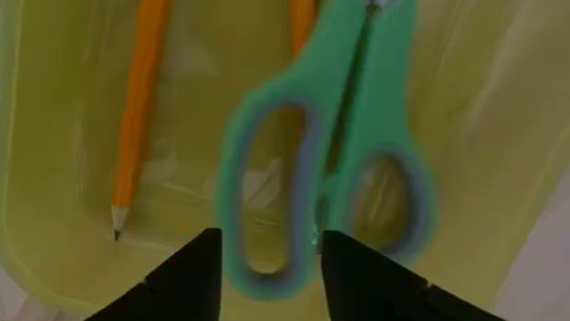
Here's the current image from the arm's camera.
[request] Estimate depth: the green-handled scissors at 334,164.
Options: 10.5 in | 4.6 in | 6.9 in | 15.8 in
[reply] 4.6 in
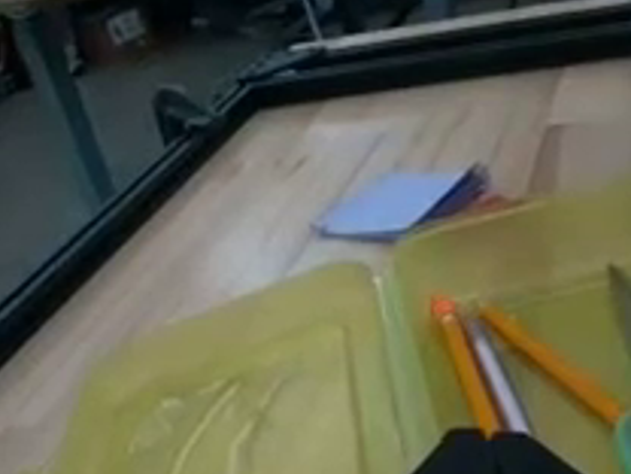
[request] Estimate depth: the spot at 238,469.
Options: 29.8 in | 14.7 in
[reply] 14.7 in
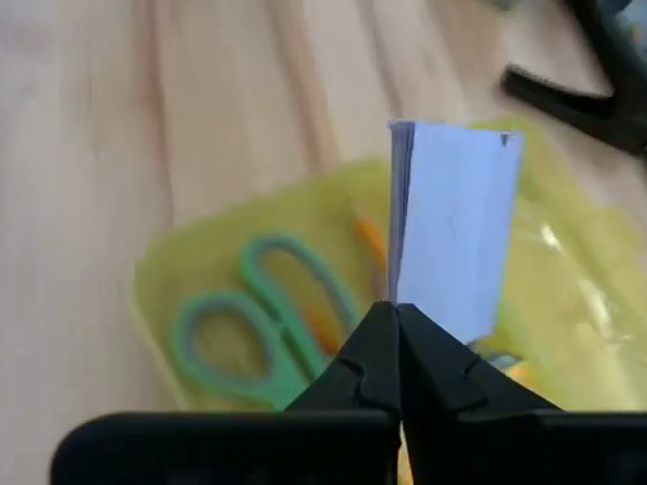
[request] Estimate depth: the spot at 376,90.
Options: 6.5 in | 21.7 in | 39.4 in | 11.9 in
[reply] 11.9 in
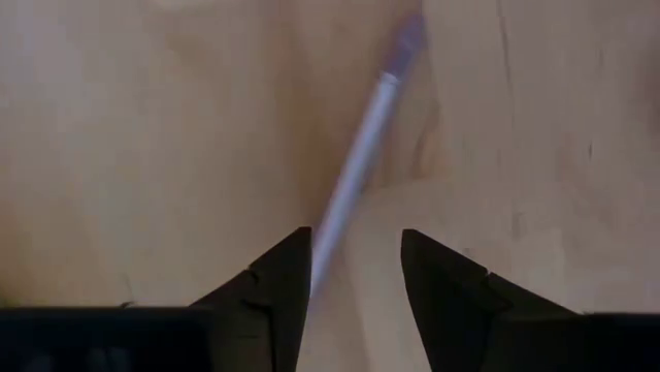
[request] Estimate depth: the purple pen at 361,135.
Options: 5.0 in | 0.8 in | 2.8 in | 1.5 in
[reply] 5.0 in
